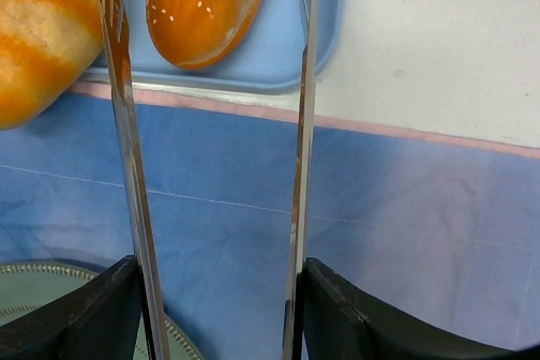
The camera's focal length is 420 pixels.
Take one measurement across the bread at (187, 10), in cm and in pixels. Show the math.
Actual size ≈ 5.5 cm
Opposite edges: (146, 10), (257, 10)
Size in pixels = 257 - 146 = 111 px
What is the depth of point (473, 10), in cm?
21.7
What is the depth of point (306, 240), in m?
0.234
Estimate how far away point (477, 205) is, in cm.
22.5
